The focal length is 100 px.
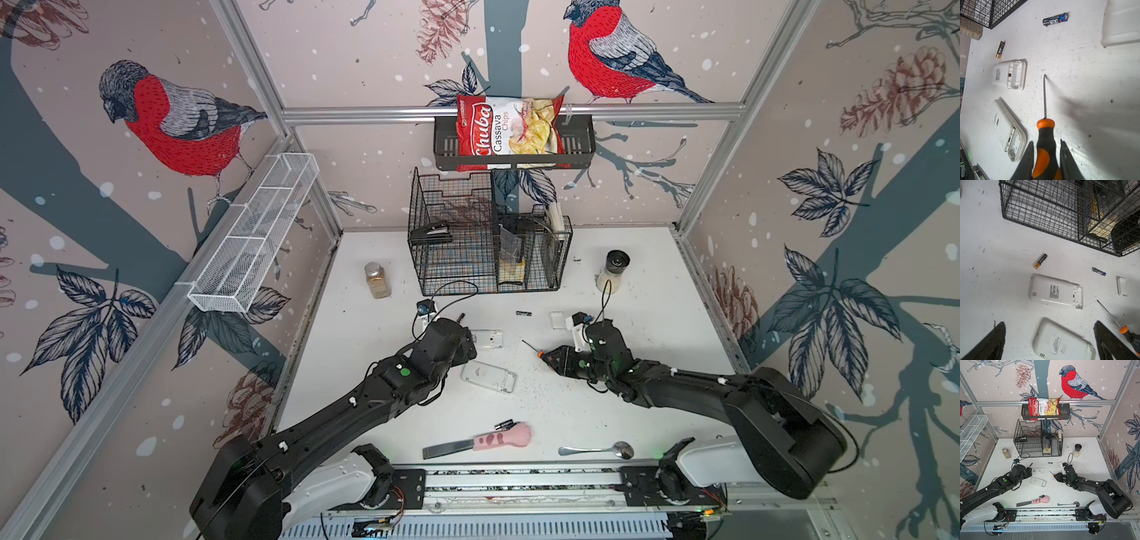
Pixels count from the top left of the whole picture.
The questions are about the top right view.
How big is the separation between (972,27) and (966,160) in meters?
0.467

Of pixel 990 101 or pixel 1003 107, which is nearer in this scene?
pixel 1003 107

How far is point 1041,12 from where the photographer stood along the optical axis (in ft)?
0.581

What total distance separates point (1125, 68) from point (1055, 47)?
92 mm

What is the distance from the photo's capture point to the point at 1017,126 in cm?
18.3

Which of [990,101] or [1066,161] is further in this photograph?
[990,101]

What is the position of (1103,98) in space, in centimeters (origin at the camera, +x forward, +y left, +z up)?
(10.4, -5.4, -0.8)

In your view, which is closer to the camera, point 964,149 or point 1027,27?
point 1027,27

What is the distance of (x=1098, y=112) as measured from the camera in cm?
10.6

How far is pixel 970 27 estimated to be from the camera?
1.205 feet

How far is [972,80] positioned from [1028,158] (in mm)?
488

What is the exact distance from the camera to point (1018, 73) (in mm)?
189

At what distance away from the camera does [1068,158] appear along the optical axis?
7.2cm

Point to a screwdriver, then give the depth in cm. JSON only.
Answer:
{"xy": [1045, 124], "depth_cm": 9.8}

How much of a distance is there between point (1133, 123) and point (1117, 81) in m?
0.036

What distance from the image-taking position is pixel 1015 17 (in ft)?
0.775

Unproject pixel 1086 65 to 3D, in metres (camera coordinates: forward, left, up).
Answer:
(0.118, -0.042, 0.027)

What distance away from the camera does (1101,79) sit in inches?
4.18
